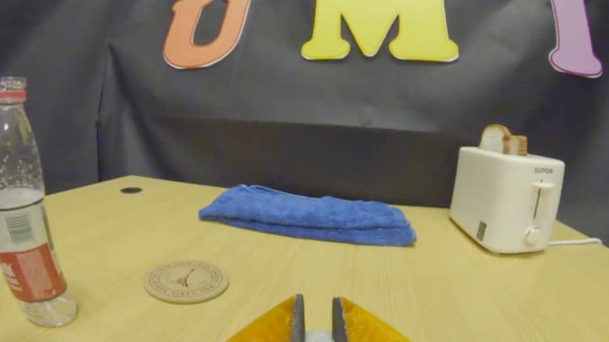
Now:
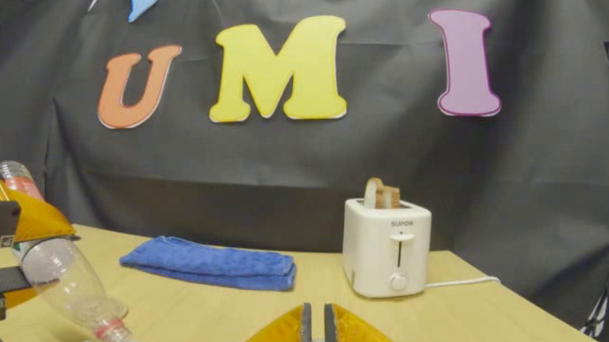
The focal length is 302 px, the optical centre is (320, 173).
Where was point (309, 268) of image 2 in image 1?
[419, 224]
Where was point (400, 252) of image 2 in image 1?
[537, 202]
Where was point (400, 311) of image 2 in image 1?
[526, 269]
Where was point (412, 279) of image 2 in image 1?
[543, 234]
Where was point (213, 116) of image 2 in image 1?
[306, 53]
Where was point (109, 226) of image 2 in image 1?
[173, 177]
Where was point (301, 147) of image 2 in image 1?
[409, 89]
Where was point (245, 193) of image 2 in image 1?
[346, 138]
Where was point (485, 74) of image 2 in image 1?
[588, 38]
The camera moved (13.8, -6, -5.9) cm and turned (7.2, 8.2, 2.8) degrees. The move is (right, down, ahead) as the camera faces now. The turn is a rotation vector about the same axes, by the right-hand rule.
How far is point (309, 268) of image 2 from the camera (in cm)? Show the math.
Match in image 1: (419, 224)
Lens distortion: too large to triangulate
Depth ≈ 60.2 cm
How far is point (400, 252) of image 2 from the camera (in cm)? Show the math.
Match in image 1: (537, 202)
Lens distortion: too large to triangulate
Depth ≈ 44.6 cm
